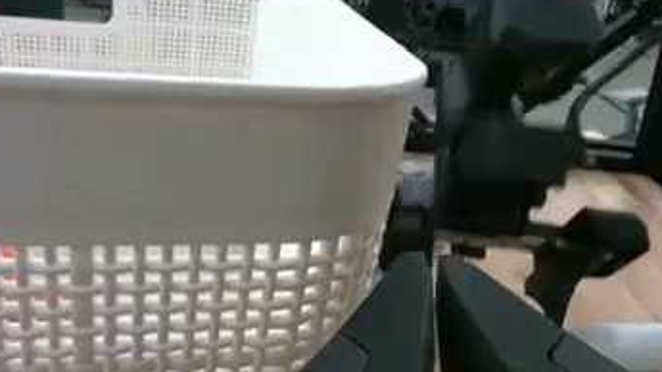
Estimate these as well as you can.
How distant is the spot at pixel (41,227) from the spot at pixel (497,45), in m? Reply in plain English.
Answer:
Looks like 0.265 m.
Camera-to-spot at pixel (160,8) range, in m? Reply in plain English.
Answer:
Close to 0.415 m.
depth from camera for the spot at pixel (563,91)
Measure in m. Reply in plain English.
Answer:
Roughly 0.326 m.
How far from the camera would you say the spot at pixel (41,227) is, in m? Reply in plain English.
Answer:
0.103 m, roughly.
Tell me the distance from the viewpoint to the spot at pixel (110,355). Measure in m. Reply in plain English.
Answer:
0.118 m from the camera.
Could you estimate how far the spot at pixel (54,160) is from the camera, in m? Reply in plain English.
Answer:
Its depth is about 0.098 m.
